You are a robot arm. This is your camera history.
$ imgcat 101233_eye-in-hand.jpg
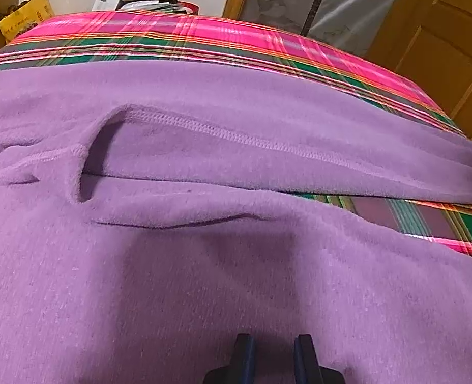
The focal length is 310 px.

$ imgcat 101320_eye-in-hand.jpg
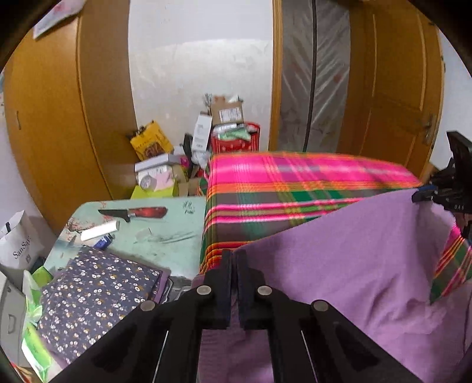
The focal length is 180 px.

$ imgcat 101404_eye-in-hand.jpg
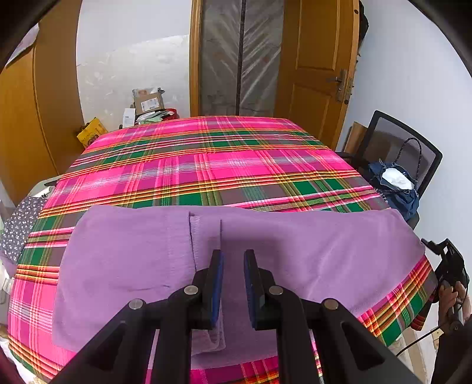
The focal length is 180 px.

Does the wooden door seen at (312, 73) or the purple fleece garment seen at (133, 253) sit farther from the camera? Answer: wooden door
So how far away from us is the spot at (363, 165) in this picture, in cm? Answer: 73.6
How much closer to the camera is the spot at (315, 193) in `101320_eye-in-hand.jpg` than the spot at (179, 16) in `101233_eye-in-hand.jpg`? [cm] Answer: 15.7
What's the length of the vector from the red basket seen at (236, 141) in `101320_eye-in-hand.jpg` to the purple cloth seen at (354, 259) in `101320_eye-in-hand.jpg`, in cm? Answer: 92.7
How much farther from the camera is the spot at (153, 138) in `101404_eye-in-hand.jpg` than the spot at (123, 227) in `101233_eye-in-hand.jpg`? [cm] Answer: 30.2
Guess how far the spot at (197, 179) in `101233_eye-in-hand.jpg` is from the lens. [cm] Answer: 17.4
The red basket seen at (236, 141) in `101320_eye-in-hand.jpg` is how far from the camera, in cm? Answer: 95.7
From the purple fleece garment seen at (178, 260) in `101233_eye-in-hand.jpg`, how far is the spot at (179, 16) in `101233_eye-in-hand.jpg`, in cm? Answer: 49.4
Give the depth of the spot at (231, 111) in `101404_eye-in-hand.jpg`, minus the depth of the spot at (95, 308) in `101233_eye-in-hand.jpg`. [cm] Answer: 148.3
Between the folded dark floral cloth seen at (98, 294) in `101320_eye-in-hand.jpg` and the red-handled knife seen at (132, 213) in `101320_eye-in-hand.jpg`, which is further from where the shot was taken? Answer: red-handled knife
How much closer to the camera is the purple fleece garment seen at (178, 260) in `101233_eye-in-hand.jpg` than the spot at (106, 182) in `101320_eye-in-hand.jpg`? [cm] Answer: 59.9
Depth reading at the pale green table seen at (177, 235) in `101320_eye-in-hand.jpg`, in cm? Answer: 40.6
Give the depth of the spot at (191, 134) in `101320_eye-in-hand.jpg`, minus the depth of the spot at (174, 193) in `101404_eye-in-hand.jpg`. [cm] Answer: 88.8
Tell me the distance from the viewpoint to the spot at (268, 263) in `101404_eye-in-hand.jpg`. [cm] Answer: 18.6
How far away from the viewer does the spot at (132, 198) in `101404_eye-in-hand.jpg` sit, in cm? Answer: 26.6
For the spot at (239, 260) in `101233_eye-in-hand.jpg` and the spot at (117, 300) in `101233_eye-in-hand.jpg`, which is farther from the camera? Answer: spot at (239, 260) in `101233_eye-in-hand.jpg`
